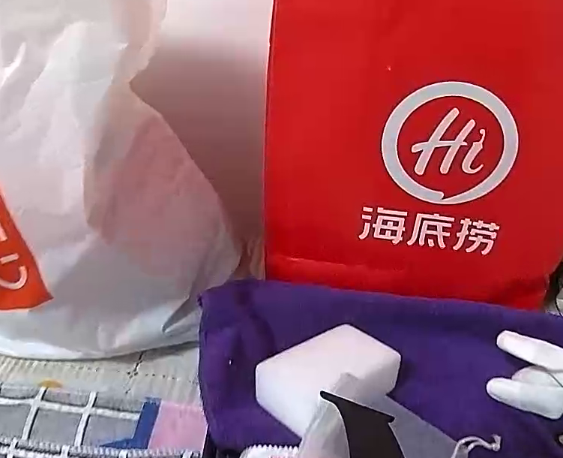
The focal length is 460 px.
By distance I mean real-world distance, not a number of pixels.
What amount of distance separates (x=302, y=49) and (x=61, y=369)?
0.27 metres

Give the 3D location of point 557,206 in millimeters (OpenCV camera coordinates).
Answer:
(187, -26, 282)

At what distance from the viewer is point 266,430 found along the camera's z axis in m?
0.24

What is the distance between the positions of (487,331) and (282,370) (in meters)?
0.17

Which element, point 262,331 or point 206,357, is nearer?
point 206,357

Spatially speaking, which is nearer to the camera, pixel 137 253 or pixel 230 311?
pixel 137 253

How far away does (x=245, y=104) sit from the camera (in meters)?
0.38

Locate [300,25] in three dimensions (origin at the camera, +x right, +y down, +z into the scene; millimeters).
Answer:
(5, -117, 247)

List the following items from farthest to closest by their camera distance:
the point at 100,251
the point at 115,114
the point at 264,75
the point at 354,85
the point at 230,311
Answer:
1. the point at 264,75
2. the point at 230,311
3. the point at 354,85
4. the point at 100,251
5. the point at 115,114

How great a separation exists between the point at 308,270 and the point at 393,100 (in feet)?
0.46

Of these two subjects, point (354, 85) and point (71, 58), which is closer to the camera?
point (71, 58)

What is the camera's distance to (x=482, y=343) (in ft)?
1.05

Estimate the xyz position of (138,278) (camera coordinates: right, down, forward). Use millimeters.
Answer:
(-88, 26, 273)

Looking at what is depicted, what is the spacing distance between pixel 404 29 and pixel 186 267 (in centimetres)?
19.6

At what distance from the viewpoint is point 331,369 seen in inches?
10.24

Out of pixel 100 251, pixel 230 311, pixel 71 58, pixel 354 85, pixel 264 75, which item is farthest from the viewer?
pixel 264 75

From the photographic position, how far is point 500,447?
25.0 centimetres

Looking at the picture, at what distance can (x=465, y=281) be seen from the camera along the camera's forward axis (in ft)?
1.06

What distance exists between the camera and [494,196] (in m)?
0.28

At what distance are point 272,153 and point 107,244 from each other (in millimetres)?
116

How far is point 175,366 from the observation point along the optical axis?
316 millimetres

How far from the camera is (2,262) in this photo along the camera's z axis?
0.23 metres

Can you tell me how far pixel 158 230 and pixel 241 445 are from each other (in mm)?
134
